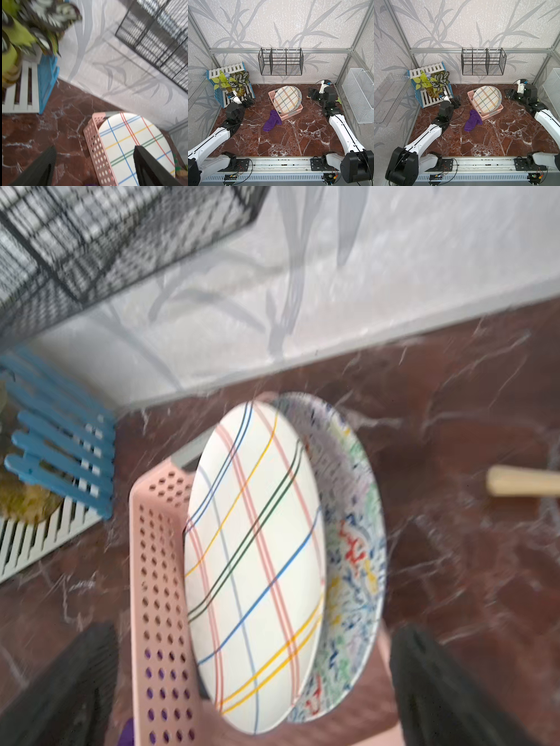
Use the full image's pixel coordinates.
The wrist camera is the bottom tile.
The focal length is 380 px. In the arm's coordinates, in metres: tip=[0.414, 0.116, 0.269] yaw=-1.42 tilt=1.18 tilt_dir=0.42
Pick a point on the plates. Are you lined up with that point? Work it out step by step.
Plates: at (251, 551)
Spot straight below the gripper: (452, 698)
Error right in the image ~ -0.128 m
Error up in the image ~ 0.101 m
Image right, in the arm's axes = (cos(yaw), sin(yaw)) = (cos(-1.42), sin(-1.42)) = (0.150, -0.989)
Image up, in the arm's axes = (-sin(yaw), cos(yaw)) = (0.989, 0.150)
Move = error right * image right + error up * image up = -0.128 * (0.150, -0.989) + 0.101 * (0.989, 0.150) = (0.081, 0.142) m
Goal = tip + move = (0.414, 0.116) + (0.081, 0.142) = (0.495, 0.258) m
Distance to move = sqrt(0.081**2 + 0.142**2) = 0.163 m
Lined up (within 0.02 m)? 0.163 >= 0.02, so no
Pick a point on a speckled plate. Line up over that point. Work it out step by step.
Speckled plate: at (352, 527)
Spot straight below the gripper: (452, 698)
Error right in the image ~ -0.024 m
Error up in the image ~ 0.091 m
Image right, in the arm's axes = (cos(yaw), sin(yaw)) = (cos(-1.42), sin(-1.42)) = (0.150, -0.989)
Image up, in the arm's axes = (-sin(yaw), cos(yaw)) = (0.989, 0.150)
Move = error right * image right + error up * image up = -0.024 * (0.150, -0.989) + 0.091 * (0.989, 0.150) = (0.086, 0.037) m
Goal = tip + move = (0.414, 0.116) + (0.086, 0.037) = (0.500, 0.153) m
Distance to move = sqrt(0.086**2 + 0.037**2) = 0.094 m
Lined up to begin with (within 0.02 m)? 0.094 >= 0.02, so no
